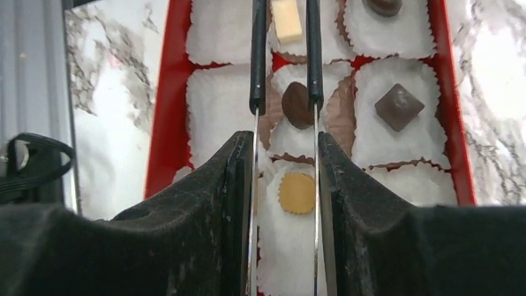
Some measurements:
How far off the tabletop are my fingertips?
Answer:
0.148 m
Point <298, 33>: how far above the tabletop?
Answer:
0.019 m
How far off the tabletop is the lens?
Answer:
0.292 m
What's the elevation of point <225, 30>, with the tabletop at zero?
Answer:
0.023 m
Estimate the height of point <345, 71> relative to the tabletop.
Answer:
0.018 m
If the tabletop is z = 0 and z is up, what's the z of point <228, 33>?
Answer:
0.023 m
